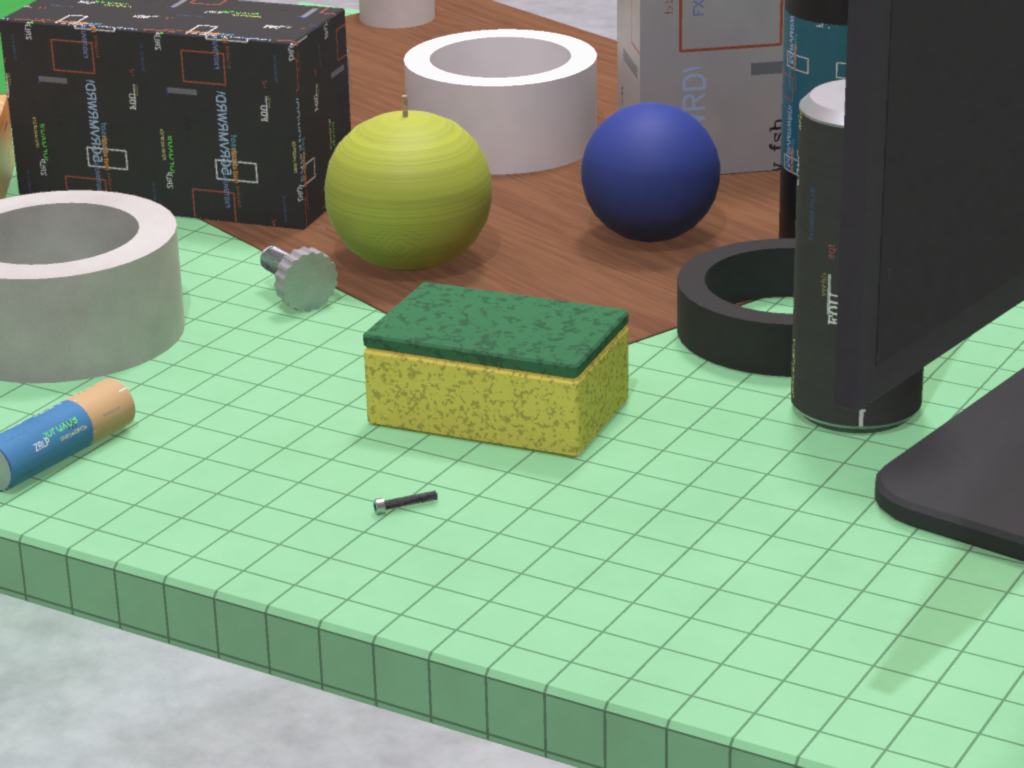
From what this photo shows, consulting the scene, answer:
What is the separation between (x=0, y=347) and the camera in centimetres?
101.8

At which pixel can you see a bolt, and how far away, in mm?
(403,501), 905 mm

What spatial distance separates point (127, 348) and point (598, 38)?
1.735 feet

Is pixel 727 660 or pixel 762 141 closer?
pixel 727 660

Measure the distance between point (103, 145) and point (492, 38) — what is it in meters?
0.234

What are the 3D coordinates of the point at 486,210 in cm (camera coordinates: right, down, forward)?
(-1.2, -8.1, 111.1)

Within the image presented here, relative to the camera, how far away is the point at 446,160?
108.9cm

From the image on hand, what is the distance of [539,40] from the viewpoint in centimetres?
130.2

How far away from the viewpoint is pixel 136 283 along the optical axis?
1.023m

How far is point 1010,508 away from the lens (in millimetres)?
876

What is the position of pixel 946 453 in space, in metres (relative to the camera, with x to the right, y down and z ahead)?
(0.167, 0.027, 0.918)

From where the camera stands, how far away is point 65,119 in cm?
119.9

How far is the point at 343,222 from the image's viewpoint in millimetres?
1101

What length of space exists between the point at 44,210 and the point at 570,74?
0.985 ft

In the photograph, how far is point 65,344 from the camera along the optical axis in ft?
3.332

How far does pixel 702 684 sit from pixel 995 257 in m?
0.171

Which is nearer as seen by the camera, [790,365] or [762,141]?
[790,365]

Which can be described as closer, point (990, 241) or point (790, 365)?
point (990, 241)
